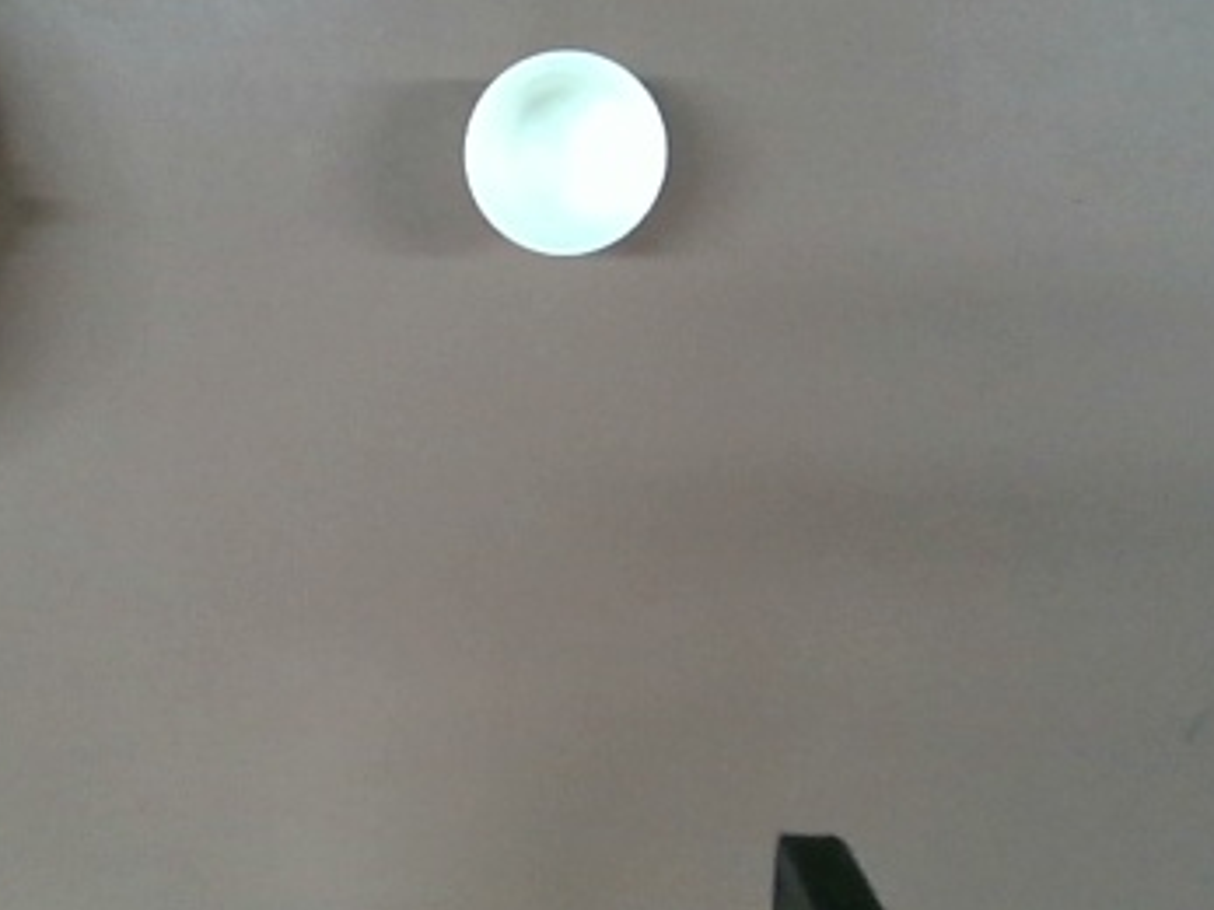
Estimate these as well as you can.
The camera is 611 millimeters above the tabletop.
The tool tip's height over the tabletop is 464 millimeters.
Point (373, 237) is 0 millimeters above the tabletop.
